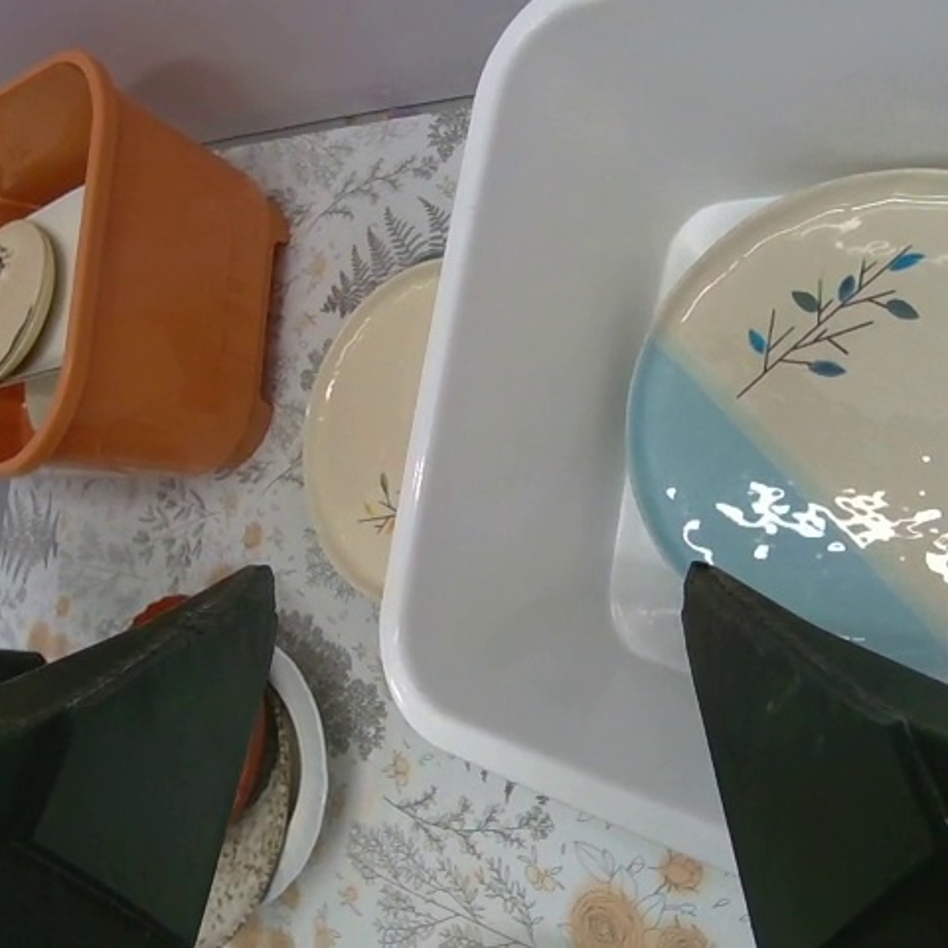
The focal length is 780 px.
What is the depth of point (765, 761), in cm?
10.6
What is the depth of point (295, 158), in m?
0.613
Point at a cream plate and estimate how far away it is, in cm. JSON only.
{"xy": [360, 409], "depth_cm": 49.7}
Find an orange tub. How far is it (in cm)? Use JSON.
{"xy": [158, 394], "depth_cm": 50.1}
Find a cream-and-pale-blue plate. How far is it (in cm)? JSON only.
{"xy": [873, 386], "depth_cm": 31.8}
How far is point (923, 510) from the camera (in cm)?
30.4
